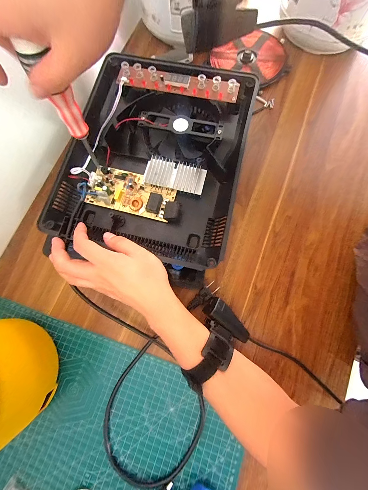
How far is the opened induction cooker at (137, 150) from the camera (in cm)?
33.8
